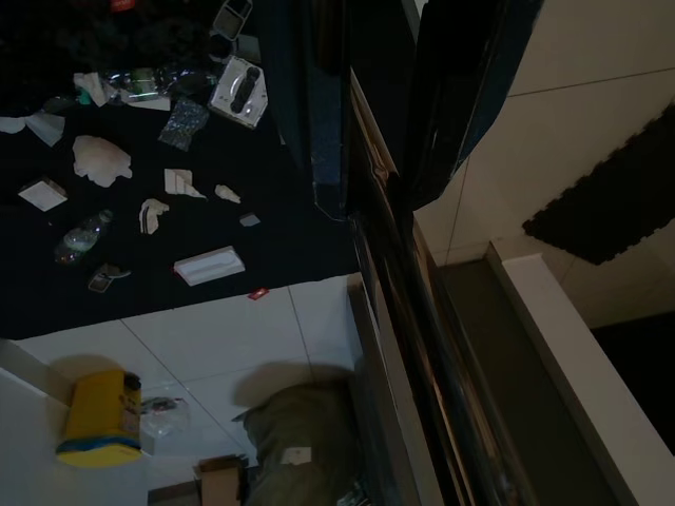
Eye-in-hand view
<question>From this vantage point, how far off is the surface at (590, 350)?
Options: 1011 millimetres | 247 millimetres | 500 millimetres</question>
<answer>1011 millimetres</answer>
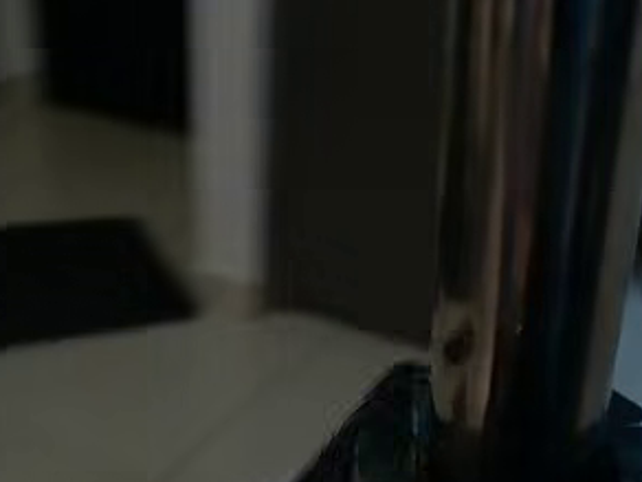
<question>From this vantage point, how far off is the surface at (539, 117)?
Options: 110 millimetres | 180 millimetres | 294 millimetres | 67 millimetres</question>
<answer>67 millimetres</answer>
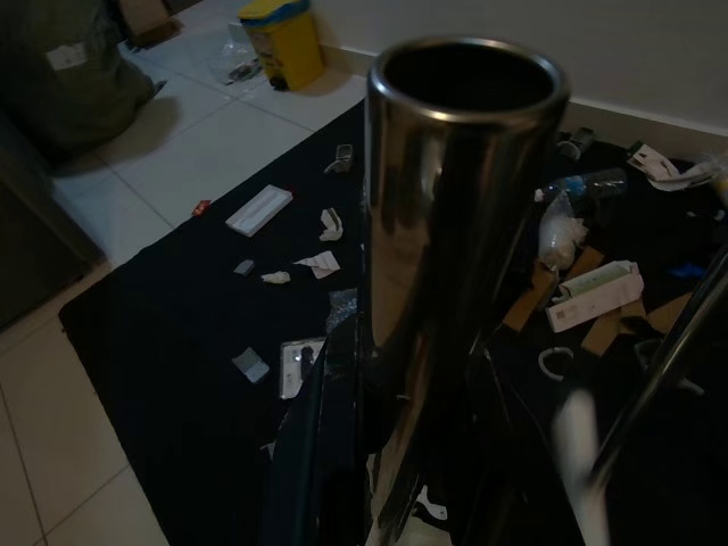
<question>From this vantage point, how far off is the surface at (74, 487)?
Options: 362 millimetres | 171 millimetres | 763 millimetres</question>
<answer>763 millimetres</answer>
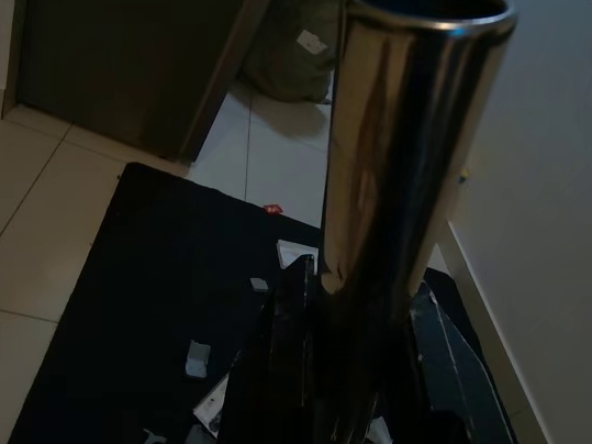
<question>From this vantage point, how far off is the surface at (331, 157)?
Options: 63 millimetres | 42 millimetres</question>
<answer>63 millimetres</answer>
